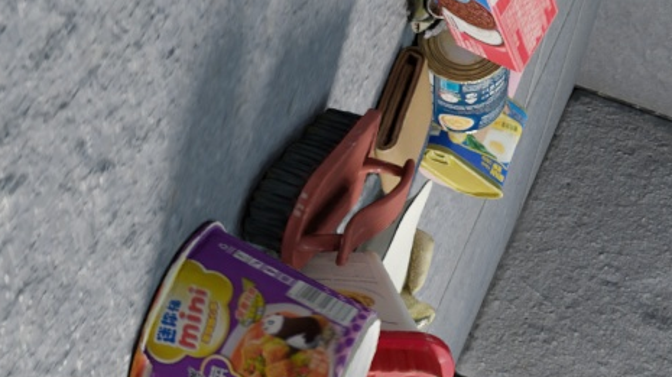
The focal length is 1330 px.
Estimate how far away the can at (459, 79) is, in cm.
107.2
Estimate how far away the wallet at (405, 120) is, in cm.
103.0
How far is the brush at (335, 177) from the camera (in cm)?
77.0
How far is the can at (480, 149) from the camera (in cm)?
119.1
